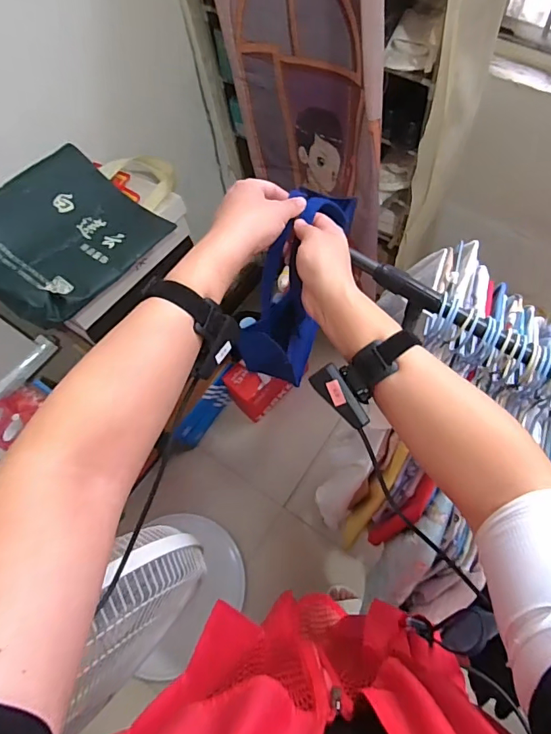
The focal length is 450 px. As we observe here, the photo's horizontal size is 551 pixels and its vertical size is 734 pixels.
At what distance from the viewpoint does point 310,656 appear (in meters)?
0.448

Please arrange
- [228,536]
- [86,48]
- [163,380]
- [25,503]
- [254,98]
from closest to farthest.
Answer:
[25,503]
[163,380]
[86,48]
[254,98]
[228,536]

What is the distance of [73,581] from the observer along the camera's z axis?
29.3cm

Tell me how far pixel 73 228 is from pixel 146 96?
15.39 inches

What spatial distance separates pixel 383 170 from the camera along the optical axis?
3.749 ft

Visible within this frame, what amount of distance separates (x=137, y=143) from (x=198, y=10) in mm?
342

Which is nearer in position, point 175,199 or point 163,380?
point 163,380

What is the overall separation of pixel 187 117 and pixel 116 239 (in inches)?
18.99

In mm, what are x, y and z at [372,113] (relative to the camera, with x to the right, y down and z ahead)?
(195, -500, 831)

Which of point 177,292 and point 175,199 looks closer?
point 177,292

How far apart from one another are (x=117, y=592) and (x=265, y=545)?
1.160 m

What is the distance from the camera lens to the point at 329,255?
1.471ft

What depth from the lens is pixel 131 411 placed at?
1.191 feet

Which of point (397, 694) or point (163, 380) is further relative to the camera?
point (163, 380)

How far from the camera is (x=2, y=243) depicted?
92.1cm

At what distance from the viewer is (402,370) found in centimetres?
40.2

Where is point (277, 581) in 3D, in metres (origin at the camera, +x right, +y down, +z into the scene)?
(0.026, 0.692, 1.545)

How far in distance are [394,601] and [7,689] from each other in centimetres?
56.4

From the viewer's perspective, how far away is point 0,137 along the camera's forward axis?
0.907 m

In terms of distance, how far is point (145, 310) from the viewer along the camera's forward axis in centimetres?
39.4

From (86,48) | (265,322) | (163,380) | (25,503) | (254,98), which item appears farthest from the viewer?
(254,98)

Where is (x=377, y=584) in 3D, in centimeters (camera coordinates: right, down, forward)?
(17.7, 35.7, 76.2)

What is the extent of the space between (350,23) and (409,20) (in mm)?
170
